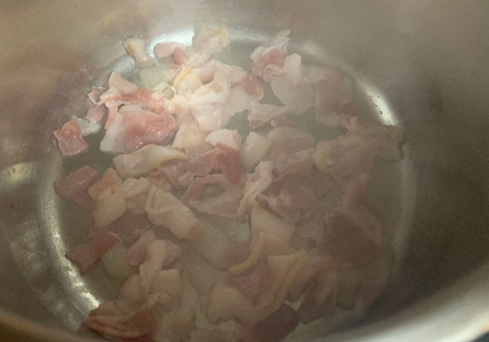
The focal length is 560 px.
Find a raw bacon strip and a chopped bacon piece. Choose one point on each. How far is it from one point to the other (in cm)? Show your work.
Raw bacon strip: pixel (172, 214), depth ≈ 29.6 cm
Chopped bacon piece: pixel (146, 128), depth ≈ 32.3 cm
Difference across the image ≈ 5.1 cm
Depth difference = 32.3 - 29.6 = 2.7 cm
Total distance = √(difference across the image² + depth difference²) = √(5.1² + 2.7²) = 5.8 cm
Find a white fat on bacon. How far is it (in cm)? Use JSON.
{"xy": [144, 160], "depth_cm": 31.4}
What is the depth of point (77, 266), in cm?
30.3
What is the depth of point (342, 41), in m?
0.363
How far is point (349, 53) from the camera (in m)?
0.364
